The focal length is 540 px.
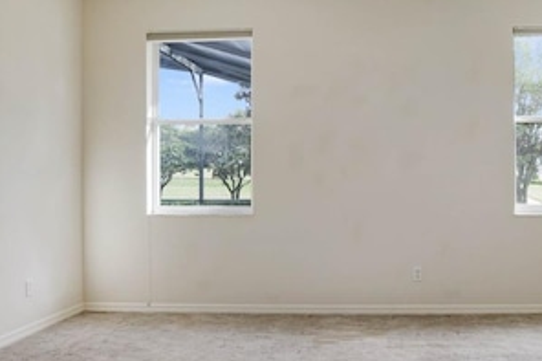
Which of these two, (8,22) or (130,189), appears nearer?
(8,22)

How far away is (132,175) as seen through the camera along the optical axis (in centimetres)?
491

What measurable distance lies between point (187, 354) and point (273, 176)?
1.62 m

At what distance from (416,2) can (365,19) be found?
45 cm

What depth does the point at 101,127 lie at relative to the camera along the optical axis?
4.96m

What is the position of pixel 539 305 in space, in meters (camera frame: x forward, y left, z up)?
(4.19, -2.21, -1.03)

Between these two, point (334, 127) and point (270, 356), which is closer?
point (270, 356)

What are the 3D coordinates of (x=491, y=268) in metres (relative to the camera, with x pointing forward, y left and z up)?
(4.27, -1.83, -0.73)

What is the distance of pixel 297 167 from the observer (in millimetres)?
4581

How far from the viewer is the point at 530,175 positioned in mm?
4317

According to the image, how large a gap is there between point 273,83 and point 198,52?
2.52 feet

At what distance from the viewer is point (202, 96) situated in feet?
16.1

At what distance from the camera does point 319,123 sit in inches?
179

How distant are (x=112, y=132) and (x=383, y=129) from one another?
2313 mm

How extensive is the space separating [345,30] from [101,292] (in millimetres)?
3038

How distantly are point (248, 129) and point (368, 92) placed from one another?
42.8 inches

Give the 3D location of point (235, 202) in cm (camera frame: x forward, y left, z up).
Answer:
(481, 28, -19)

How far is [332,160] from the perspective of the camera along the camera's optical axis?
4524mm

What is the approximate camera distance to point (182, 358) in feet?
11.7

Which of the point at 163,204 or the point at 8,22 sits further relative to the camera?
the point at 163,204

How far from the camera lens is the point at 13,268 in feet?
13.6
